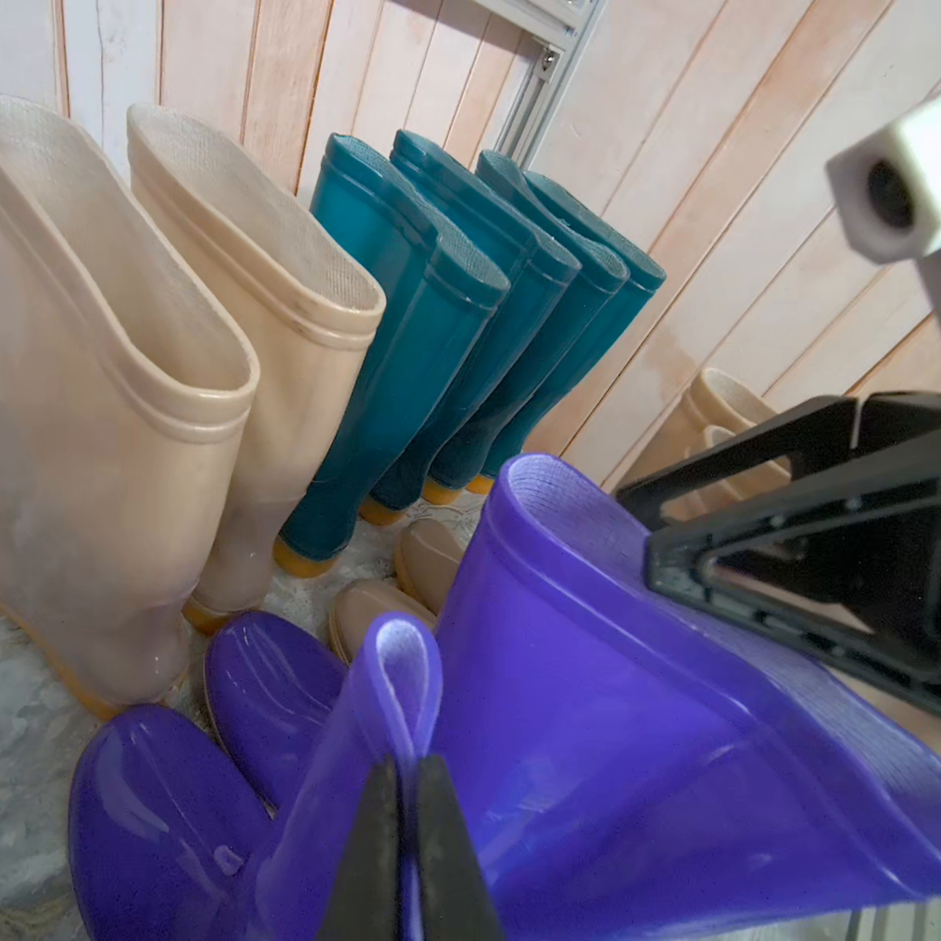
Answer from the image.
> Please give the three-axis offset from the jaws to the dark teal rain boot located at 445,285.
Right by 1.9cm, up by 4.9cm, forward by 22.8cm.
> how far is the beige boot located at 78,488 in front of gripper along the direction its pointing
12.0cm.
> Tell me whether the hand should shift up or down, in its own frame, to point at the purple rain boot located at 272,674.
Down.
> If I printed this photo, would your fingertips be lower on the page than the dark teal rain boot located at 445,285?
Yes.
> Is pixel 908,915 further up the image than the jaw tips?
No.
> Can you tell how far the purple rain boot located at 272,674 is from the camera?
31.8cm.
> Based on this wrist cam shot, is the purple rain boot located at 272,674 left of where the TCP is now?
Yes.
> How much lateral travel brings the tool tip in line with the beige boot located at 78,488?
Left by 12.8cm.
